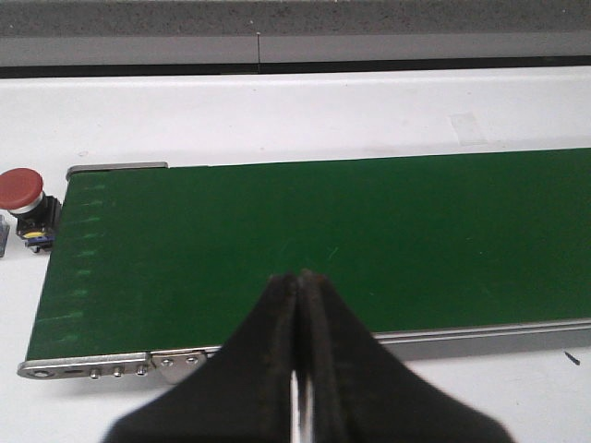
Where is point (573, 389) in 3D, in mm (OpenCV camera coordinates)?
(212, 144, 348)

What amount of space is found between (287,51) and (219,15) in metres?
0.091

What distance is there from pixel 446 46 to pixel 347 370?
533 mm

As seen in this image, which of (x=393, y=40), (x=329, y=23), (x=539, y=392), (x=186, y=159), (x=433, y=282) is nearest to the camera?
(x=433, y=282)

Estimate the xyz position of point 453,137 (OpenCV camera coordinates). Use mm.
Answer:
(169, -69, 489)

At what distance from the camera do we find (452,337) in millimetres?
307

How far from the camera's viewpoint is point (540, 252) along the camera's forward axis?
33.5cm

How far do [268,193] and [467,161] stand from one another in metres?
0.170

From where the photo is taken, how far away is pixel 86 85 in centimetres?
51.4

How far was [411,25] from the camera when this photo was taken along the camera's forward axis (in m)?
0.499

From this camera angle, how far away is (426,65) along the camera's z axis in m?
0.554

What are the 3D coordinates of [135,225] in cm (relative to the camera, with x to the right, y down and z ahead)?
(-11.9, 1.8, 33.7)

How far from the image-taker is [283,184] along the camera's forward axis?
364 mm

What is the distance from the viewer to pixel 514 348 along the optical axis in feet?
1.197

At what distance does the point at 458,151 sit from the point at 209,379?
45.3 centimetres

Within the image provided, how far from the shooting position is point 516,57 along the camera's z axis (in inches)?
22.03

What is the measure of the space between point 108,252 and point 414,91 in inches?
14.81

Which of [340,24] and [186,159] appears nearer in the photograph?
[186,159]

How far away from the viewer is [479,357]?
1.180 feet

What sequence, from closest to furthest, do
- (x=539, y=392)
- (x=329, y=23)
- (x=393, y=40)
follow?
(x=539, y=392) < (x=329, y=23) < (x=393, y=40)

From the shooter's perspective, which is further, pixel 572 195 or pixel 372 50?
pixel 372 50

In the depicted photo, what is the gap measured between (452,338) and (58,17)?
469 mm

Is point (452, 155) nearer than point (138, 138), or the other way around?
point (452, 155)
